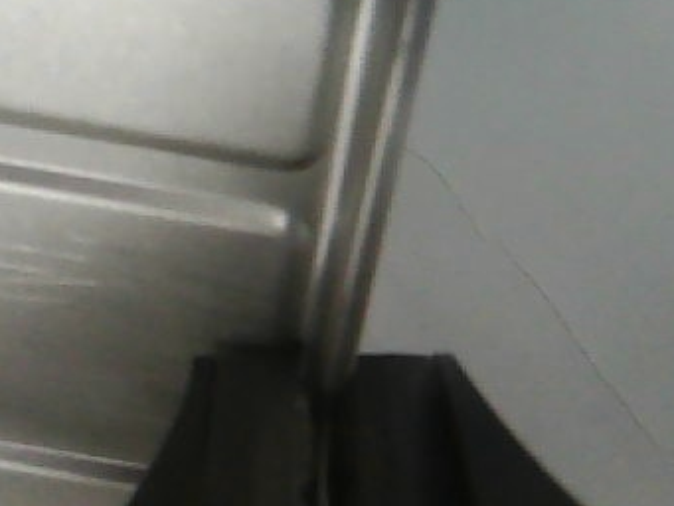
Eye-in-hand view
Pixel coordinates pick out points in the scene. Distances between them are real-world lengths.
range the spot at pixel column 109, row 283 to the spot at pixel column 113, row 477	0.030 meters
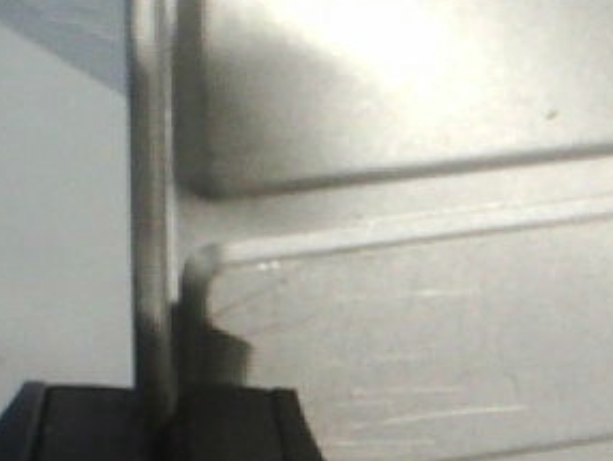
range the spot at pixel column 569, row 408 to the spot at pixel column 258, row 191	0.062 meters
